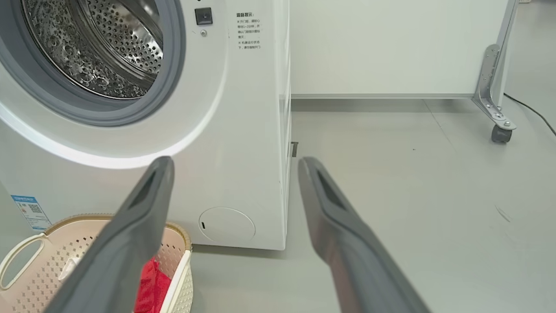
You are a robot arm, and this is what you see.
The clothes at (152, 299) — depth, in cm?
Approx. 47.9 cm.

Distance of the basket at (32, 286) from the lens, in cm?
Approx. 45.6 cm.

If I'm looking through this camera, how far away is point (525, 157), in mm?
Approx. 898 mm.

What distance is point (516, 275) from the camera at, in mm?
Approx. 614 mm.

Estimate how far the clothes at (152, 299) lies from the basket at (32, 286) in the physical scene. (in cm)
Approx. 19.7 cm.

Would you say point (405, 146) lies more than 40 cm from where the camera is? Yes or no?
Yes.

